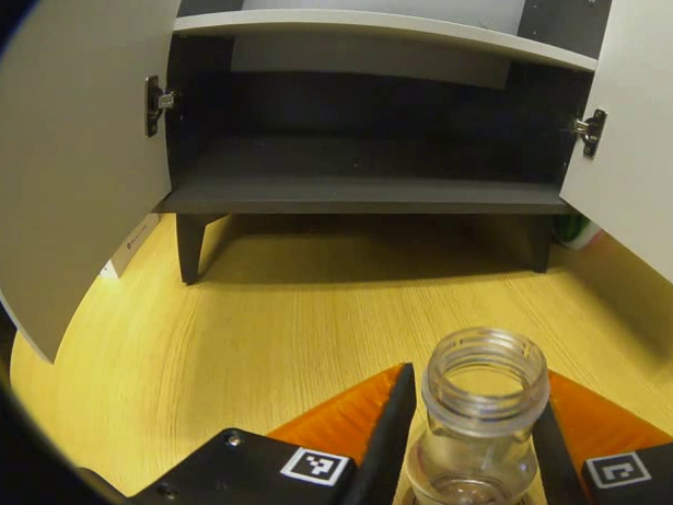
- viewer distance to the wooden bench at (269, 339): 13.5 in
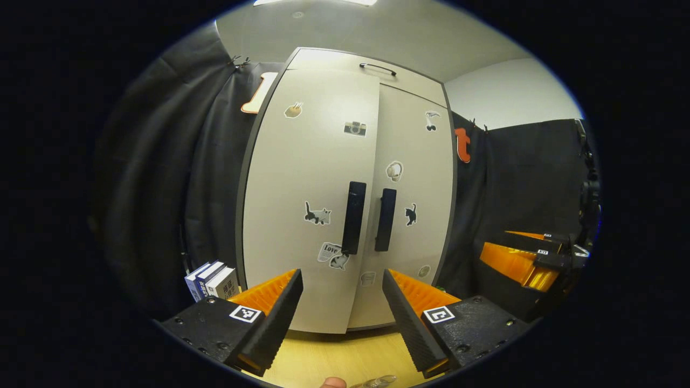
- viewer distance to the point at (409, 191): 13.6 in
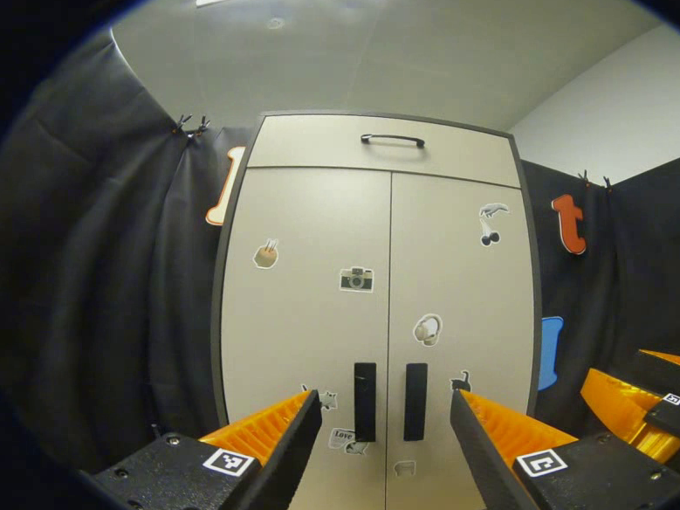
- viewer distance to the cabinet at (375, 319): 13.6 in
